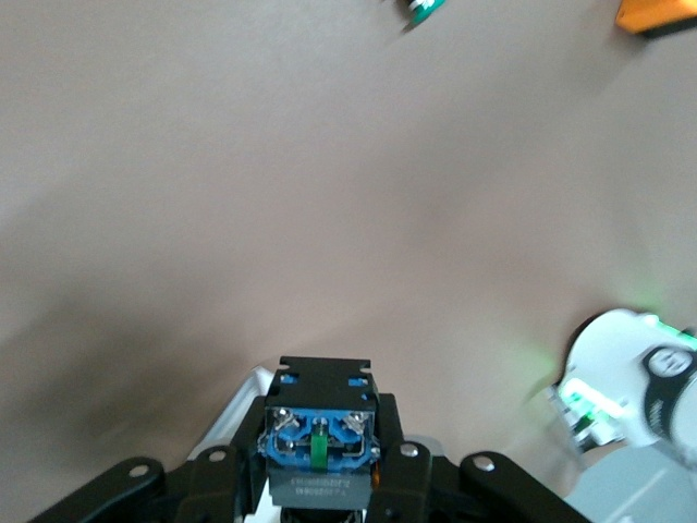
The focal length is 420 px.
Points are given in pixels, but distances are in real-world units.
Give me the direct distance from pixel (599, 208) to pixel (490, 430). Roughly 0.345 meters
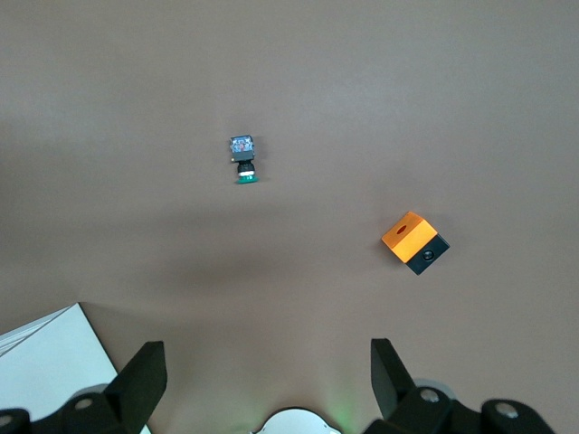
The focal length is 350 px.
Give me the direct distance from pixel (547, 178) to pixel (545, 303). Roughly 0.238 meters
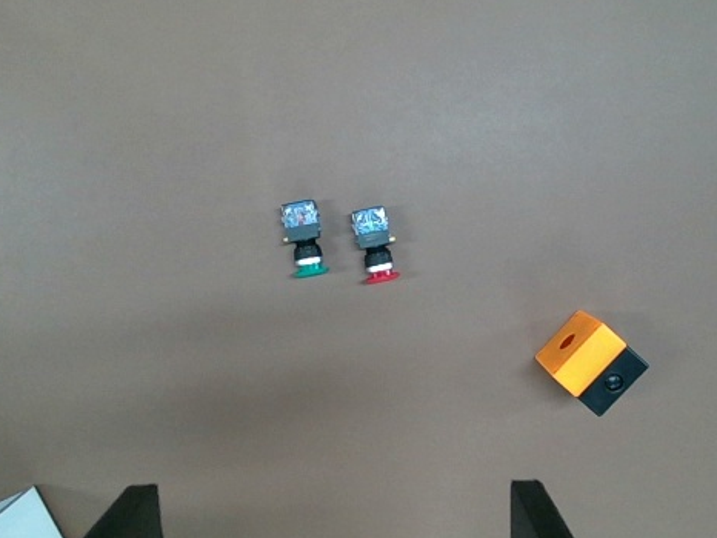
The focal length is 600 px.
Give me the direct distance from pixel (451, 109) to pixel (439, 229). Roughly 0.126 meters
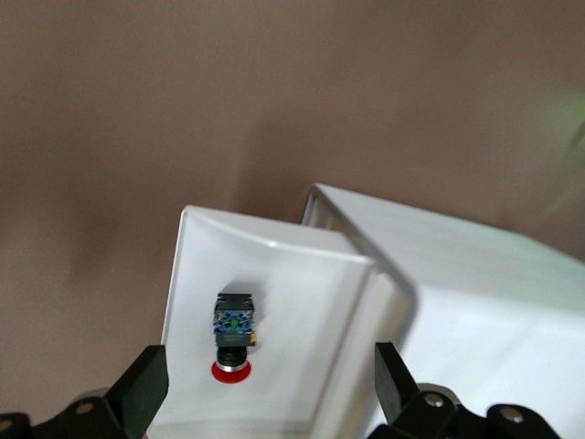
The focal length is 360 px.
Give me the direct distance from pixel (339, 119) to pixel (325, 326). Roughly 0.251 meters
